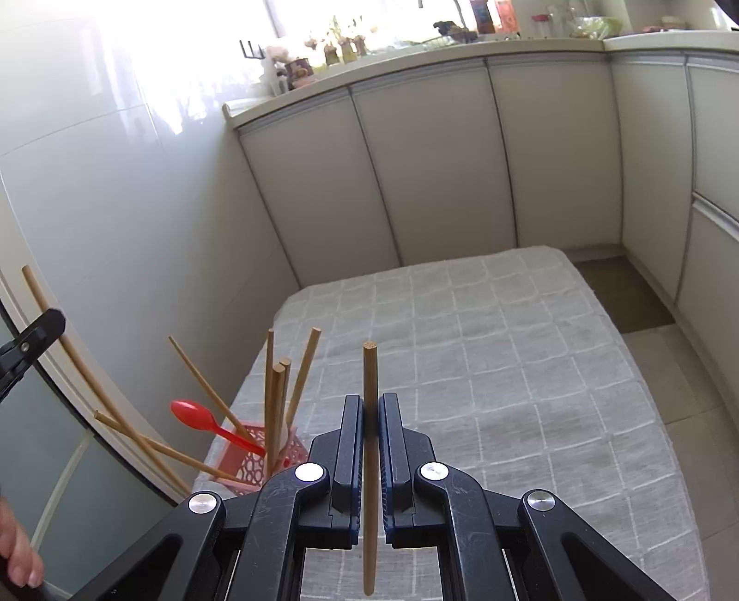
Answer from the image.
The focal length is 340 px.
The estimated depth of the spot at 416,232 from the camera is 106.1 centimetres.
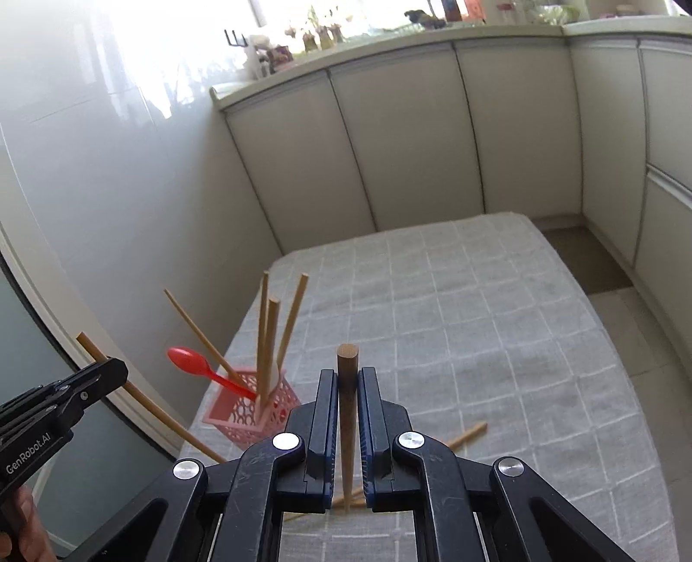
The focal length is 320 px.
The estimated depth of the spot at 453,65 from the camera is 74.4 centimetres.
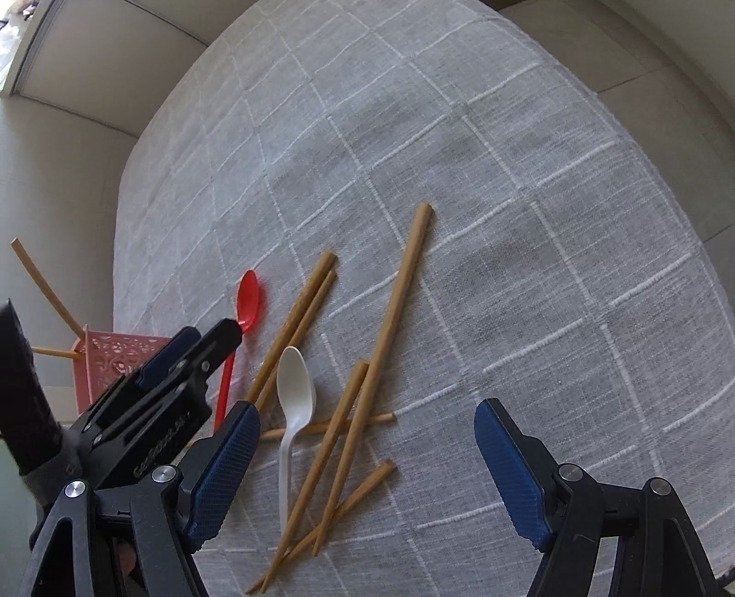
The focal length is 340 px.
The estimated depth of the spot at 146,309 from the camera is 34.3 centimetres.
